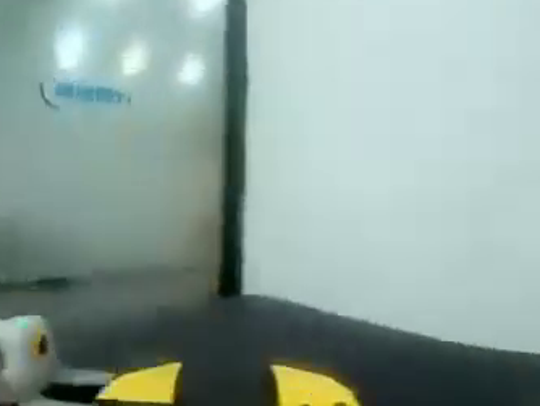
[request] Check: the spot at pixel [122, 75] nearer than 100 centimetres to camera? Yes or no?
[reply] Yes
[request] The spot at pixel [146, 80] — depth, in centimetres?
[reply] Approximately 83.6 centimetres
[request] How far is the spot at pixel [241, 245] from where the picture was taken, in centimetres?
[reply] Approximately 100.9 centimetres
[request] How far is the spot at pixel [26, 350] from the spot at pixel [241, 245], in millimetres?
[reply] Approximately 808 millimetres
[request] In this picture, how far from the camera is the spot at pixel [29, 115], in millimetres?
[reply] Approximately 632 millimetres
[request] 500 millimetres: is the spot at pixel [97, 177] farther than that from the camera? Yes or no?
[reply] Yes
